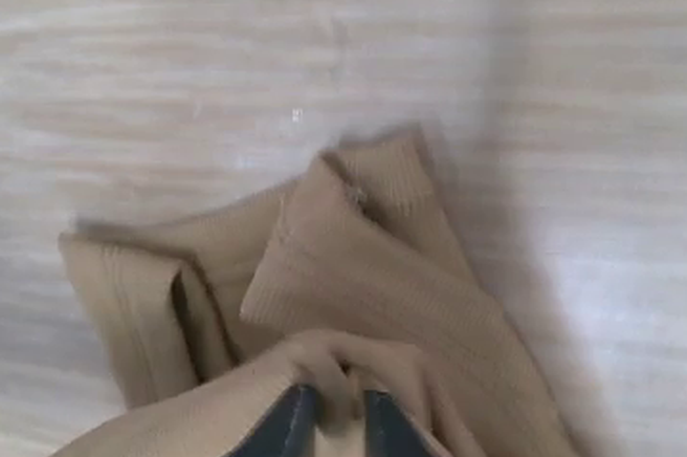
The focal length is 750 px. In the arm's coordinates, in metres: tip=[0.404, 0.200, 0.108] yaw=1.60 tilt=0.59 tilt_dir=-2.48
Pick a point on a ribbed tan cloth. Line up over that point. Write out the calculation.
Ribbed tan cloth: pixel (332, 283)
Going straight down, the gripper lands at: (446, 267)
Error right in the image ≈ -0.033 m
Error up in the image ≈ -0.007 m
Image right, in the arm's axes = (cos(yaw), sin(yaw)) = (cos(1.60), sin(1.60)) = (-0.029, 1.000)
Image up, in the arm's axes = (-sin(yaw), cos(yaw)) = (-1.000, -0.029)
Move = error right × image right + error up × image up = -0.033 × (-0.029, 1.000) + (-0.007) × (-1.000, -0.029) = (0.008, -0.033) m
Goal = tip + move = (0.404, 0.200) + (0.008, -0.033) = (0.412, 0.167) m
Length of the move = √(0.008² + (-0.033)²) = 0.034 m
Lined up to begin with (within 0.02 m)? 0.034 ≥ 0.02, so no
